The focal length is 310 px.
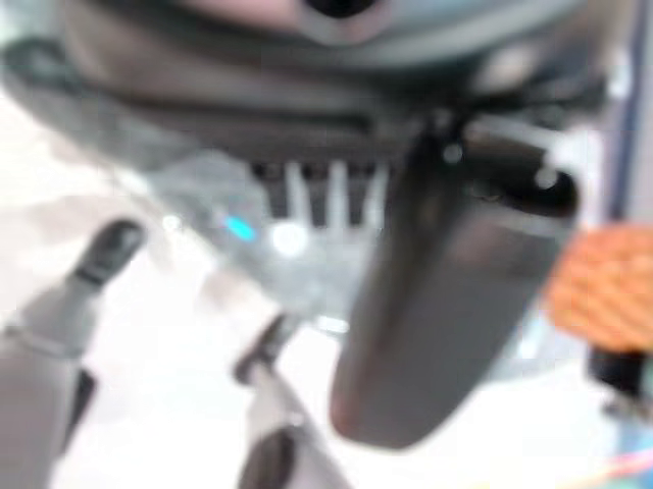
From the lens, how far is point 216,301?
0.587 m

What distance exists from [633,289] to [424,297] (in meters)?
0.175

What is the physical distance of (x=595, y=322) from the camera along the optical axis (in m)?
0.176

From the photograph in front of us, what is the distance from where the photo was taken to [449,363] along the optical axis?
61mm

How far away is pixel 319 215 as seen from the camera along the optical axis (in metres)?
0.161

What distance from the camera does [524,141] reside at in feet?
0.168

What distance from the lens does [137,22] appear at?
0.040 meters

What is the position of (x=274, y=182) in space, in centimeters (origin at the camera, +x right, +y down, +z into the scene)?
(-2.8, -3.2, 13.3)

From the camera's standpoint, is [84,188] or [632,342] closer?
[632,342]

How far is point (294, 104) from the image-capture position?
0.051m

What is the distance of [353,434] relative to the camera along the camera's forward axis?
0.082 meters

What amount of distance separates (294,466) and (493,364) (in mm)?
297

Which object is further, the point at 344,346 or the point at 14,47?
the point at 14,47

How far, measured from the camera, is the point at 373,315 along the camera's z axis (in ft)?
0.202

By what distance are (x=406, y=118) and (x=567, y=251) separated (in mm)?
35

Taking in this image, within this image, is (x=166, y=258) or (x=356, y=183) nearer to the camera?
(x=356, y=183)

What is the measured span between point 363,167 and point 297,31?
6.0 cm

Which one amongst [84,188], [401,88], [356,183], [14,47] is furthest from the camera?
[84,188]

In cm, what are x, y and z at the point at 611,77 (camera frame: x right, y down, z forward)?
(5.5, -3.7, 6.3)

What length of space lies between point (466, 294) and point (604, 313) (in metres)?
0.174

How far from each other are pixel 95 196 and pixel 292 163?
0.565m

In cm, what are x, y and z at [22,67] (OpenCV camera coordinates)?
(-18.6, -11.0, 17.6)

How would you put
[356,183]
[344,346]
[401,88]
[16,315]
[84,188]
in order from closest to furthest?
[401,88] → [344,346] → [356,183] → [16,315] → [84,188]
